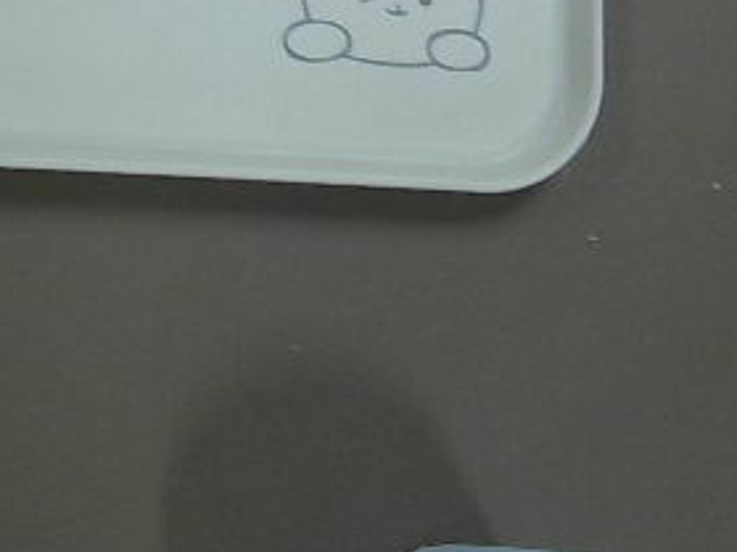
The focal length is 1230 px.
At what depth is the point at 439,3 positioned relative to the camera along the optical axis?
0.347 meters

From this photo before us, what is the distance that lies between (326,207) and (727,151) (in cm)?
12.3

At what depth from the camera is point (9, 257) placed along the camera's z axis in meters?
0.311

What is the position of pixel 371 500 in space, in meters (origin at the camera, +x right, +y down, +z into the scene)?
(0.000, 0.059, 0.334)

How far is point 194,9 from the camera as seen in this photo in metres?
0.327

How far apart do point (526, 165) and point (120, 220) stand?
114mm

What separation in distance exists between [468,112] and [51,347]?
0.132 m

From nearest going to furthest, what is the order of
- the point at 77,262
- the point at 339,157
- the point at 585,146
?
the point at 77,262, the point at 339,157, the point at 585,146

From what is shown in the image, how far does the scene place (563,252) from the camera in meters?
0.354

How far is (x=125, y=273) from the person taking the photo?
0.319m

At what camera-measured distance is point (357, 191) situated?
33.8 centimetres

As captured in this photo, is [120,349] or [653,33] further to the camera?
[653,33]

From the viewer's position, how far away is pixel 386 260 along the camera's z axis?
34.0 centimetres

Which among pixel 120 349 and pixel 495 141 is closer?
pixel 120 349

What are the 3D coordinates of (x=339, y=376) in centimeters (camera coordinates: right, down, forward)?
(-0.8, 2.7, 33.4)

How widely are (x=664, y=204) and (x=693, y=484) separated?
0.259 feet

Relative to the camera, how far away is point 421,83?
34.4cm

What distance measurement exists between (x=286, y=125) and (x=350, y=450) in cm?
8.9

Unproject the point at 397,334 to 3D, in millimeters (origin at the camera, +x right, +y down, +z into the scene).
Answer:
(8, 16, 339)

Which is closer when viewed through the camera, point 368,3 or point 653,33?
point 368,3

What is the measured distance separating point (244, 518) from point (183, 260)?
0.069 m

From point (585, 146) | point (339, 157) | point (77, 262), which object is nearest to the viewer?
point (77, 262)

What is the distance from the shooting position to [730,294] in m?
0.368
